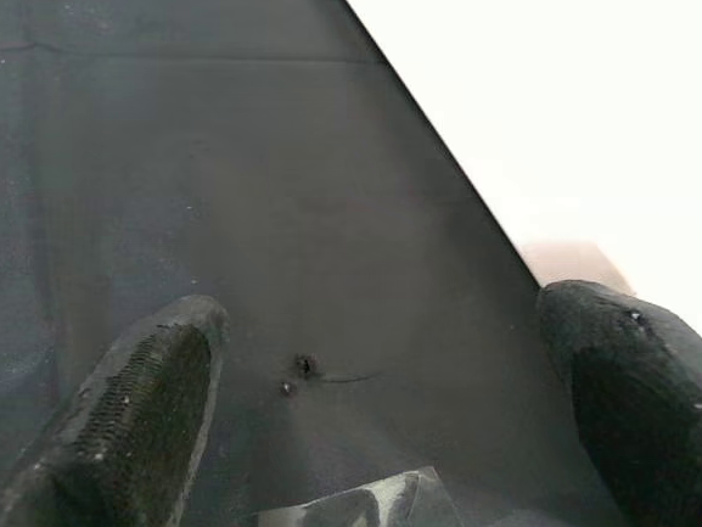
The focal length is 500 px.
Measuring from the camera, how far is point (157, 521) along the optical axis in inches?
2.71

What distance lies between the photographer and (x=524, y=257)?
0.162 metres

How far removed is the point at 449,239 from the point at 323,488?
0.103m

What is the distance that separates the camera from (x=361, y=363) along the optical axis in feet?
0.487

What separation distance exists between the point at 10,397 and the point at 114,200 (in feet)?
0.221

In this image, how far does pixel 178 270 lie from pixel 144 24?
0.137m

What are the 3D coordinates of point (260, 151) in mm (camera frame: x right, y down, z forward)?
(-35, -44, 194)

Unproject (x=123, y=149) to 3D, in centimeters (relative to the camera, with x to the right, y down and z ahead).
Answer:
(-8.1, -4.1, 17.5)

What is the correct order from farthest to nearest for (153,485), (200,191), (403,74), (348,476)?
(403,74), (200,191), (348,476), (153,485)

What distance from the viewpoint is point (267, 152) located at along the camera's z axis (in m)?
0.194

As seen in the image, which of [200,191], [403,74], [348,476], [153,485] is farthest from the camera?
[403,74]

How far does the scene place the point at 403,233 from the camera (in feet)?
0.613

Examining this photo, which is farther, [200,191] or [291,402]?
[200,191]

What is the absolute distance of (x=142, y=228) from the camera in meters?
0.158

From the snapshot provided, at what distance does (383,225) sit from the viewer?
7.36 inches

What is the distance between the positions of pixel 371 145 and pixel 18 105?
0.133 metres

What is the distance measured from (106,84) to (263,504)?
0.540ft

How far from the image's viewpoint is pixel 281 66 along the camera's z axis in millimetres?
232

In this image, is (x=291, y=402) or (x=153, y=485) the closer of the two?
(x=153, y=485)

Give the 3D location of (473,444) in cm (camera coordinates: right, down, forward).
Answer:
(3.5, 5.2, 14.2)

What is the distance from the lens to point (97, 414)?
0.203 feet

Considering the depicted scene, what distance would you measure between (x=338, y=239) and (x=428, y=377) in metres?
0.058
